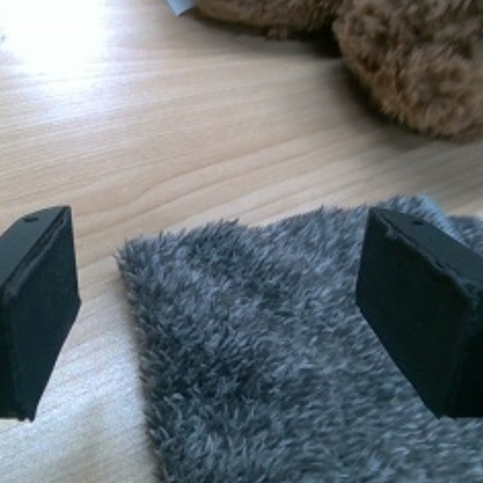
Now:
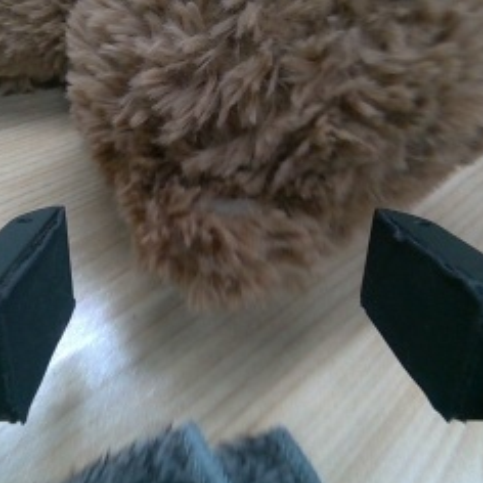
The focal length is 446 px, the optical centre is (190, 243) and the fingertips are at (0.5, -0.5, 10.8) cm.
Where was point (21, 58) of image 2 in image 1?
[296, 9]
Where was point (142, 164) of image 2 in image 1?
[408, 38]
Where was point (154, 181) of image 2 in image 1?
[412, 48]
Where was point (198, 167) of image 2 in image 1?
[446, 35]
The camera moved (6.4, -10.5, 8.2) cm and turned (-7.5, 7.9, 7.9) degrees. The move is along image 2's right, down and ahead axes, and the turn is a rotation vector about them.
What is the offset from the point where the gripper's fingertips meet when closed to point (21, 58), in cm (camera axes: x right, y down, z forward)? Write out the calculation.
Same point in image 1: (296, 9)
Lens distortion: small
Without the rotation = (296, 9) rotated by (7.5, -7.9, -7.9) degrees = (200, -75)
Shift in x = 200 − 21 = 179 px
Pixels from centre = 200 − 190 = 10 px
Depth = (focal length × move right − pixels from centre × move ahead) ÷ shift = (446 × 6.4 − 10 × 8.2) ÷ 179 = (2854.4 − 82) ÷ 179 = 2772.4 ÷ 179 = 15.5 cm
Right of the camera = (x − centre x) × depth ÷ focal length = (21 − 190) × 15.5 ÷ 446 = -5.9 cm
Down from the camera = (y − centre y) × depth ÷ focal length = (58 − 243) × 15.5 ÷ 446 = -6.4 cm
Offset = (right, down, depth) − fingertips = (-5.9, -6.4, 15.5) − (0.5, -0.5, 10.8) = (-6.4, -5.9, 4.7) cm
Between the fingers? no
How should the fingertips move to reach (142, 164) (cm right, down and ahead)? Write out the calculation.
Same point in image 1: (408, 38)
Lens distortion: small
Without the rotation = (408, 38) rotated by (7.5, -7.9, -7.9) degrees = (315, -49)
Shift in y = -49 − 164 = -213 px
Pixels from centre = -49 − 243 = -292 px
Depth = (focal length × move down − pixels from centre × move ahead) ÷ shift = (446 × (-10.5) − (-292) × 8.2) ÷ (-213) = (-4683 − (-2394.4)) ÷ (-213) = -2288.6 ÷ (-213) = 10.7 cm
Right of the camera = (x − centre x) × depth ÷ focal length = (142 − 190) × 10.7 ÷ 446 = -1.2 cm
Down from the camera = (y − centre y) × depth ÷ focal length = (164 − 243) × 10.7 ÷ 446 = -1.9 cm
Offset = (right, down, depth) − fingertips = (-1.2, -1.9, 10.7) − (0.5, -0.5, 10.8) = (-1.7, -1.4, -0.1) cm
Between the fingers? maybe
